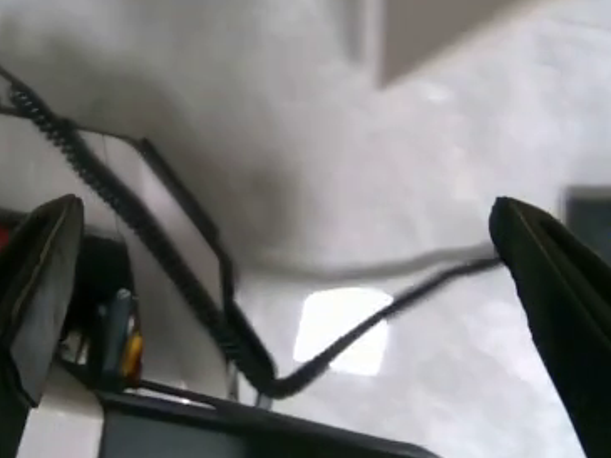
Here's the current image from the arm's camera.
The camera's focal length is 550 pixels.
* **viewer distance to the spot at (434, 273):** 31.0 in
* **Euclidean the spot at (576, 101)–the spot at (434, 273):** 11.5 in
* **range the spot at (521, 425) to the spot at (210, 101):** 25.5 in
* **the spot at (521, 425) depth:** 32.8 in
* **the spot at (164, 117) z-depth:** 29.6 in
* **depth of the spot at (576, 101):** 29.7 in
* **depth to the spot at (210, 101):** 29.5 in
* **the spot at (608, 228) z distance from camera:** 30.4 in
